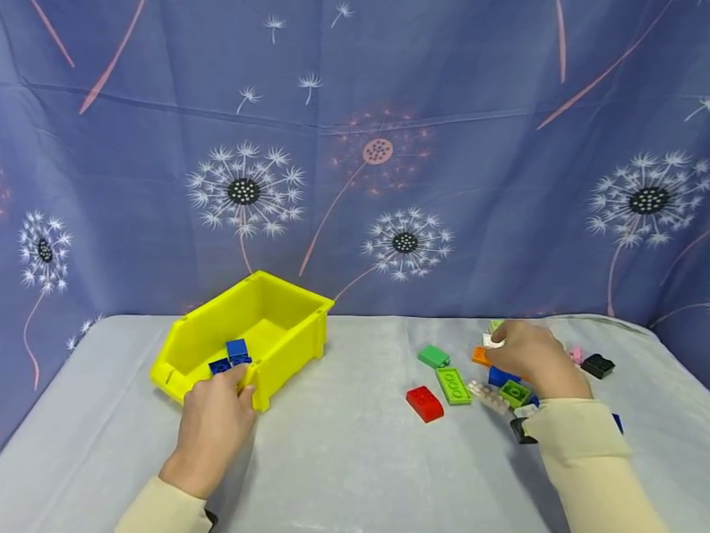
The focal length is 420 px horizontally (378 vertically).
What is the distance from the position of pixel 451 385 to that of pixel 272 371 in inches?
10.93

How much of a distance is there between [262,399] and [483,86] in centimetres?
55.3

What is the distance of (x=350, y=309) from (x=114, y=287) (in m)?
0.441

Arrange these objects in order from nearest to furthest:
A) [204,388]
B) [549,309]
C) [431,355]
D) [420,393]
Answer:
[204,388] → [420,393] → [431,355] → [549,309]

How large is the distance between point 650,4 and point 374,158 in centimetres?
37.7

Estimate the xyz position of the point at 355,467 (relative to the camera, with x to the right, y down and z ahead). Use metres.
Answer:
(-0.001, 0.279, 0.541)

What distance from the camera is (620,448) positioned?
450 millimetres

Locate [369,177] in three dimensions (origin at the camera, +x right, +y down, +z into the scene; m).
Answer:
(0.020, -0.148, 0.623)

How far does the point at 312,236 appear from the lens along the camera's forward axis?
68.9 cm

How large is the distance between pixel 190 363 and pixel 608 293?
0.748m

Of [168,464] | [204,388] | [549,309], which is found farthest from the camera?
[549,309]

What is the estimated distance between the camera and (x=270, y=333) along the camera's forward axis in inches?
28.13

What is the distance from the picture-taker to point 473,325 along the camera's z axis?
80.7 cm

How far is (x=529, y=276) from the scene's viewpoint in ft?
2.588

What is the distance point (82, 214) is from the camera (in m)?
0.617

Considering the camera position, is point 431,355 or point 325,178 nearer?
point 325,178

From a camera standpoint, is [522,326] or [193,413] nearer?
[193,413]

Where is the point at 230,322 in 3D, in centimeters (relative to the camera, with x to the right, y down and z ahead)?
(-21.2, 10.5, 68.8)

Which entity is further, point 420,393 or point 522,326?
point 420,393

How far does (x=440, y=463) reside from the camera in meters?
0.558

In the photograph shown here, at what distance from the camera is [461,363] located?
0.715 meters

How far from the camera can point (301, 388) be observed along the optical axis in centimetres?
64.1

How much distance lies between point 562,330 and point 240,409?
617 millimetres
